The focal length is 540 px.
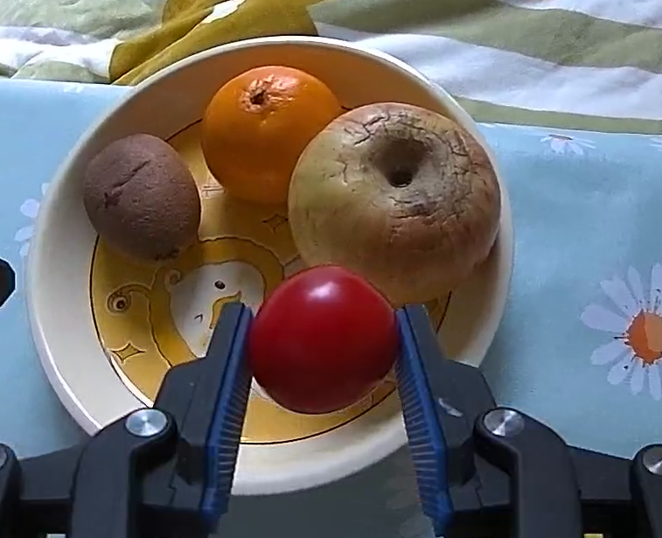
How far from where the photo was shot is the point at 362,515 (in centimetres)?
18.8

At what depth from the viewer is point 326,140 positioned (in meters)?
0.17

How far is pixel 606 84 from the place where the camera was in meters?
0.46

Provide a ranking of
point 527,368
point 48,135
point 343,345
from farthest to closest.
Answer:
point 48,135
point 527,368
point 343,345

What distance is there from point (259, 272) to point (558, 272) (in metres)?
0.13

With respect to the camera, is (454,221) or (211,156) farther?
(211,156)

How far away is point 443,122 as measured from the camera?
17.3 centimetres

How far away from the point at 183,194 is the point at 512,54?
41.0 cm

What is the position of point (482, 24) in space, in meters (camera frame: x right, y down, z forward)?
(0.160, -0.248, 0.500)

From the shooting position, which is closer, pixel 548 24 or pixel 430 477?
pixel 430 477

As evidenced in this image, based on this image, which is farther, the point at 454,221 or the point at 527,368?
the point at 527,368

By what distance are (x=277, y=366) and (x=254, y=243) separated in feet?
0.43

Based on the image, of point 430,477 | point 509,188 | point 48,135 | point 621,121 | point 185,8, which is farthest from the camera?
point 185,8

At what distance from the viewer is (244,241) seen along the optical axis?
0.23 m

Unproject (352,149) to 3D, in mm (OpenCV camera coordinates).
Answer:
(7, -38, 166)

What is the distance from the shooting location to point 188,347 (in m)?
0.21

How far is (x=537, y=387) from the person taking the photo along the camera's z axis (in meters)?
0.20

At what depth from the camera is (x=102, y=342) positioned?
0.22 metres

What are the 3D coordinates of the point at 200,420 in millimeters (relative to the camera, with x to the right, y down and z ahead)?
(-20, 24, 79)

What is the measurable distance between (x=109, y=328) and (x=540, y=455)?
196 millimetres

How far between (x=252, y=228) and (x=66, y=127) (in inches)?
5.72

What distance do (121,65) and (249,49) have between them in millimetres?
401

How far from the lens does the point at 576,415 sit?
0.627ft
